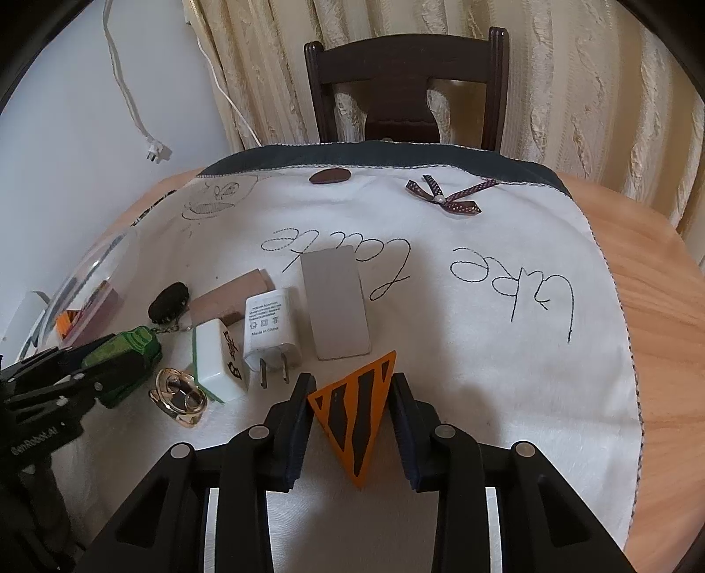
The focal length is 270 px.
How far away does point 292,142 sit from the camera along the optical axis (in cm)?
57.7

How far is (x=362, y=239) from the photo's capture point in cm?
20.5

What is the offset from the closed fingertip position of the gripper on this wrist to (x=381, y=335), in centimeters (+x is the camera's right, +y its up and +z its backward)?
(1.4, 2.3, -2.0)

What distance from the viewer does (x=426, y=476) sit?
6.3cm

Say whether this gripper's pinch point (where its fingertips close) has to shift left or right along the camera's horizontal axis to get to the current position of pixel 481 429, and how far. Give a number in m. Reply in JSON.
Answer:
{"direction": "right", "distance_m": 0.058}

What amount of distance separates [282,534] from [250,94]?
87.8cm

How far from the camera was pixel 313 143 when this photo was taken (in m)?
0.568

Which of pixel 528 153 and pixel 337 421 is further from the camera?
pixel 528 153

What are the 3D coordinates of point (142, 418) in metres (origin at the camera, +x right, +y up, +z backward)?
(-0.143, -0.073, -0.131)

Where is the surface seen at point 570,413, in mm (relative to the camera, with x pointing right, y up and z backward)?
(111, -53, -99)

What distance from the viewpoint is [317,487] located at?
10.2 centimetres

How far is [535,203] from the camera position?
208mm

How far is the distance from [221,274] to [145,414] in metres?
0.129

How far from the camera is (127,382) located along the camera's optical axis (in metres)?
0.118

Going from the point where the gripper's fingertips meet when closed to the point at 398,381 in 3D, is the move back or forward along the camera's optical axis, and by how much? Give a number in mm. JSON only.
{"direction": "back", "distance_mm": 22}

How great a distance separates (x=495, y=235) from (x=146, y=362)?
0.267 m

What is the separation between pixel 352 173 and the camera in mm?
282

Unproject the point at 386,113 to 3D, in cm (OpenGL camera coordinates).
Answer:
(6.2, 37.4, -41.3)

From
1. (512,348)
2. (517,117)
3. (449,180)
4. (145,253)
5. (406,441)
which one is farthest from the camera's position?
(517,117)

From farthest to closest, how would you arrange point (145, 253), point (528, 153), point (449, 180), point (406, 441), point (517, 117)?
point (528, 153) > point (517, 117) > point (145, 253) > point (449, 180) > point (406, 441)

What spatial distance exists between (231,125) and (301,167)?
540mm

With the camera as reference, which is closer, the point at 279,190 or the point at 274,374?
the point at 274,374

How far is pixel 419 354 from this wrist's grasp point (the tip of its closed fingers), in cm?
3.6

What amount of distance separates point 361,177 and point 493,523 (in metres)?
0.308

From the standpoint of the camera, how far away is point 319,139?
541 mm

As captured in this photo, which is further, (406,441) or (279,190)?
(279,190)

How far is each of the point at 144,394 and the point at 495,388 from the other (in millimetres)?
219
